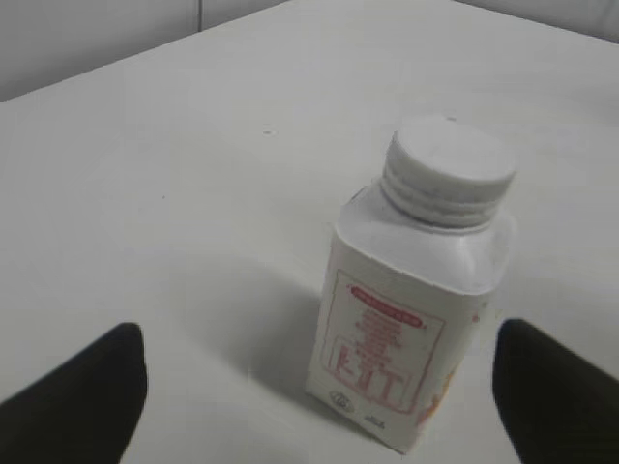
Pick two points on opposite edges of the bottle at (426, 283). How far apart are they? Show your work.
Actual size ≈ 5.9 cm
Edge pixels: (333, 235), (484, 314)
Size in the image = √((484 - 333)² + (314 - 235)²) = 170 px
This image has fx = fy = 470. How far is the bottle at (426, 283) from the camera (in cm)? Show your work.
Depth = focal length × actual size / size in the image = 470 × 5.9 / 170 = 16.3 cm
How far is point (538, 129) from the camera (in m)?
0.43
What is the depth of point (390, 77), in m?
0.47
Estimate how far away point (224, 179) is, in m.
0.33
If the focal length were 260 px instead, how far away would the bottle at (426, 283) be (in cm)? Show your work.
Depth = focal length × actual size / size in the image = 260 × 5.9 / 170 = 9.0 cm
